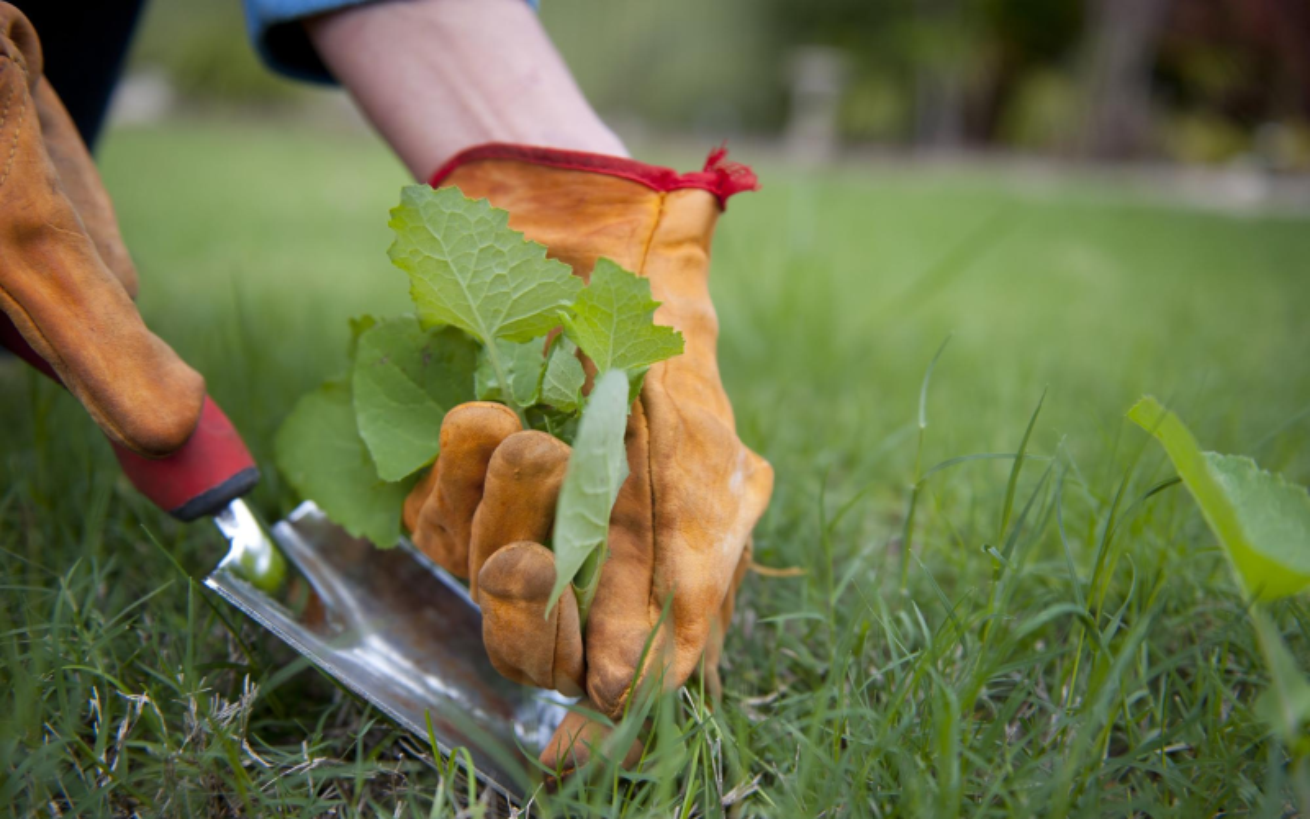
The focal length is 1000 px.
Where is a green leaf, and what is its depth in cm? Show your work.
Position in the image: (591, 485)
Edges: (549, 610), (614, 371)
Apparent size = √((614 - 549)² + (610 - 371)²) = 248 px
Physical size ≈ 6.3 cm
Depth = focal length · physical size / apparent size = 1000 · 6.3 / 248 = 25.4 cm
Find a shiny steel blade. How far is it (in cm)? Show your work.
Position in the image: (395, 641)
Edges: (225, 510), (539, 749)
Apparent size = √((539 - 225)² + (749 - 510)²) = 395 px
Physical size ≈ 13.3 cm
Depth = focal length · physical size / apparent size = 1000 · 13.3 / 395 = 33.7 cm
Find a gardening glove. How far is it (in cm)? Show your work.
Position in the image: (665, 449)
Edges: (577, 764), (616, 159)
Apparent size = √((616 - 577)² + (764 - 159)²) = 606 px
Physical size ≈ 18.6 cm
Depth = focal length · physical size / apparent size = 1000 · 18.6 / 606 = 30.7 cm
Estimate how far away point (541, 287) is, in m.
0.304
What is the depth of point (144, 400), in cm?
29.9
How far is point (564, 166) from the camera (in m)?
0.344
